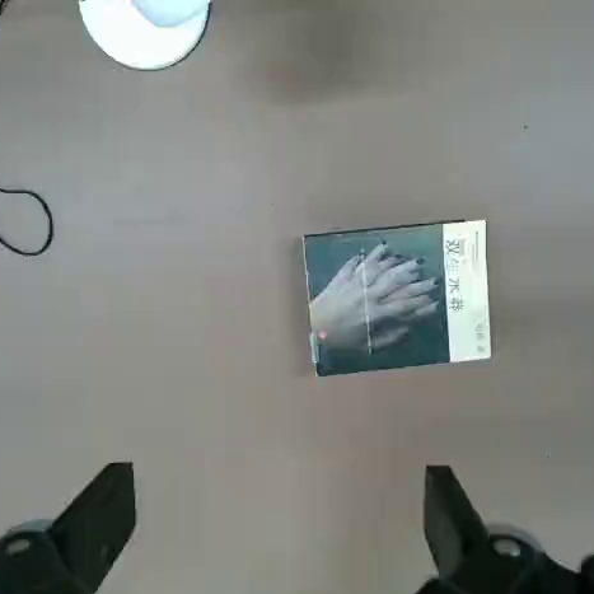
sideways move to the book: 10.1 cm right
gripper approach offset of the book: 42.5 cm
